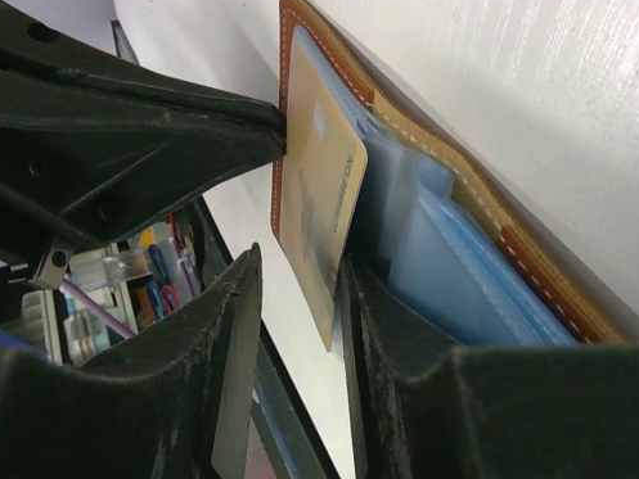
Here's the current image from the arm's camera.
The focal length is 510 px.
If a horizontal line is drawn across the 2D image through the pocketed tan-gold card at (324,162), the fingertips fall below it.
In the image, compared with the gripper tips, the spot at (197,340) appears lower.
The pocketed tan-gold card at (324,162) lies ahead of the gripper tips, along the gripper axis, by 1.3 centimeters.
